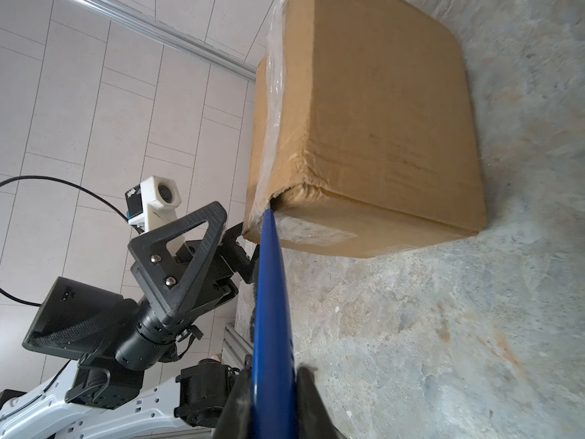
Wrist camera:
How much farther away does the express box at [372, 122] sit than the blue cutter at [270, 299] (millimetres)? No need to be exact. About 74 mm.
I need to know: is the marbled table at [489, 347] over 300 mm from the camera? Return a boolean. False
pixel [116, 331] vs pixel [498, 322], which is further away Pixel [116, 331].
How far from the camera would you say pixel [66, 382] is (millimetres)? No need to be exact. About 255 mm.
So how far is the marbled table at [489, 347] from the express box at [372, 122] (millimetres)? No need to be exact. About 174 mm.
Tell me if pixel [344, 9] is farther away than pixel [493, 57]. Return a boolean. False
How far off is pixel [344, 9] from the blue cutter at [270, 299] (millimetres)? No need to be exact. About 188 mm.
